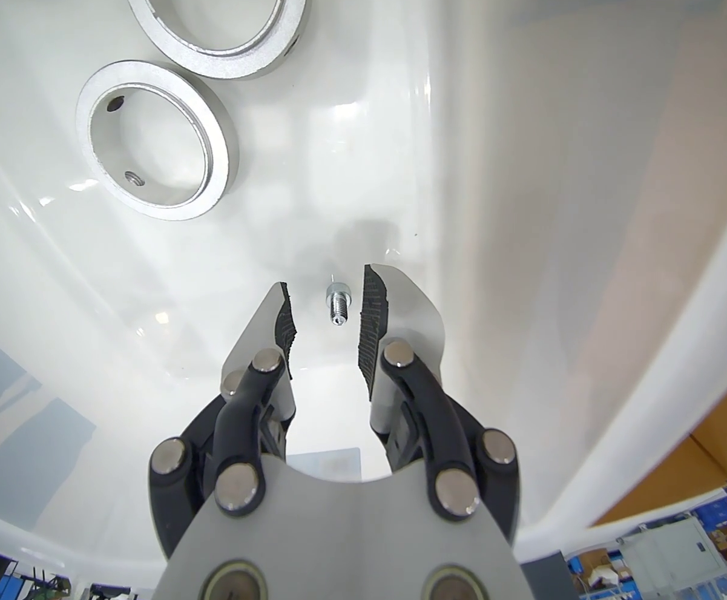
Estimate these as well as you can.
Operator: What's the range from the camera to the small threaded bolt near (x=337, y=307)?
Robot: 13.7 centimeters
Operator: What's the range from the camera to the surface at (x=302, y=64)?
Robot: 8.9 centimeters
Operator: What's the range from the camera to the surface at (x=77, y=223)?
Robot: 11.4 centimeters
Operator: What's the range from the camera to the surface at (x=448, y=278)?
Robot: 14.4 centimeters
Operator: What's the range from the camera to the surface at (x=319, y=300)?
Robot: 14.9 centimeters
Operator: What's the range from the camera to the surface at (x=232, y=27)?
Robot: 8.1 centimeters
